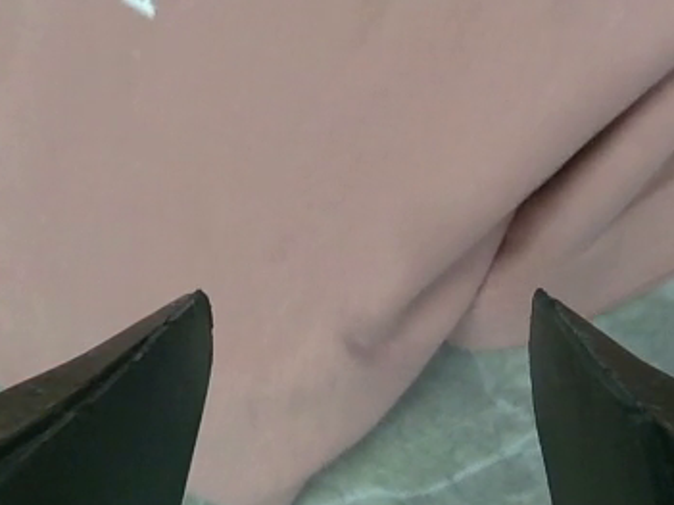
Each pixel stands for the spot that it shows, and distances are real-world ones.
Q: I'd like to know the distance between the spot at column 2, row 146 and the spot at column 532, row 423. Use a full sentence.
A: Taking depth into account, the spot at column 2, row 146 and the spot at column 532, row 423 are 217 mm apart.
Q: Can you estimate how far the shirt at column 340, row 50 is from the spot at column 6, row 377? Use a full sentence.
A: Going straight from the spot at column 6, row 377 to the shirt at column 340, row 50 covers 185 mm.
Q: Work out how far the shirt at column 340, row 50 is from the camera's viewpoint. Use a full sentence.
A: Seen from the camera, the shirt at column 340, row 50 lies at a depth of 248 mm.
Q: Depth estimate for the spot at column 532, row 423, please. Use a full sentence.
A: Seen from the camera, the spot at column 532, row 423 lies at a depth of 260 mm.
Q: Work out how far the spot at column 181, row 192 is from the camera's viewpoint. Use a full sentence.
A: The spot at column 181, row 192 sits 273 mm from the camera.
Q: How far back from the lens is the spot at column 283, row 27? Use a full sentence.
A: Relative to the camera, the spot at column 283, row 27 sits at a depth of 251 mm.
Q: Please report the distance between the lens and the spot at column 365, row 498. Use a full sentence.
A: In camera coordinates, the spot at column 365, row 498 has a depth of 283 mm.
